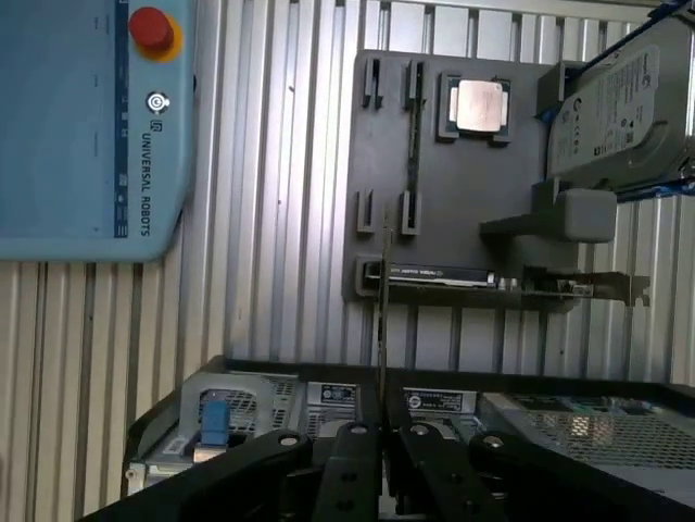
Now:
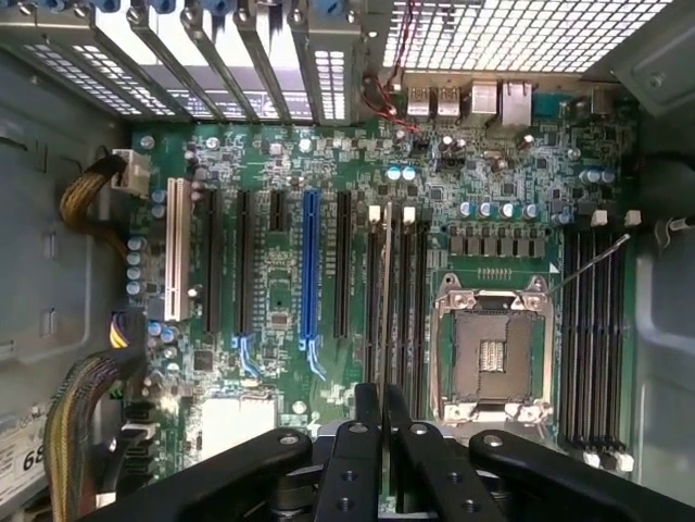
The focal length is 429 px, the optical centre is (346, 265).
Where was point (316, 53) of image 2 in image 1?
hidden
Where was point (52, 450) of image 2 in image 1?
out of view
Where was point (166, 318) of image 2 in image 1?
out of view
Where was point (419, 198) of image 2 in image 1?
hidden
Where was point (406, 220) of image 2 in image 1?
hidden
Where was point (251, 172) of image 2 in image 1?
hidden
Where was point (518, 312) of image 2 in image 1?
out of view
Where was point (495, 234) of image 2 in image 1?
hidden
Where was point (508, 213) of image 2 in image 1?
hidden
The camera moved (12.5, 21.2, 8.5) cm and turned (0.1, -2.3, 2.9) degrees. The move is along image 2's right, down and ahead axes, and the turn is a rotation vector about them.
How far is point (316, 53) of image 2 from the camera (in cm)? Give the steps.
Match in image 1: hidden, so can't triangulate
Depth by eye ≈ 17.7 cm
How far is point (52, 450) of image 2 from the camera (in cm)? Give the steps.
Match in image 1: out of view, so can't triangulate
Depth by eye ≈ 18.7 cm
